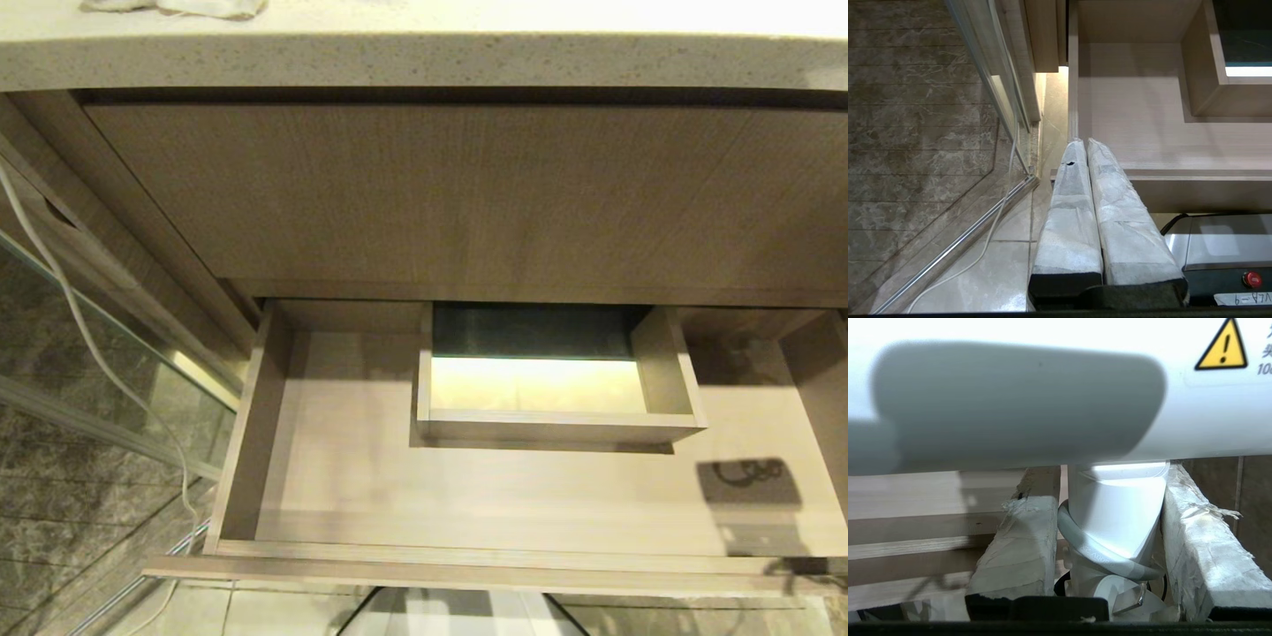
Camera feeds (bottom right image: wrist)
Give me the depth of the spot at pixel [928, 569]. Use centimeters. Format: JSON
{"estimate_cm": 32.7}

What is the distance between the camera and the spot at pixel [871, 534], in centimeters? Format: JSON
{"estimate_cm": 36.9}

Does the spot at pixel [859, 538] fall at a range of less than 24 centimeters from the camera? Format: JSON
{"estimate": false}

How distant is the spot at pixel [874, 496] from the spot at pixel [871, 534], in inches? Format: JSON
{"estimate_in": 1.9}

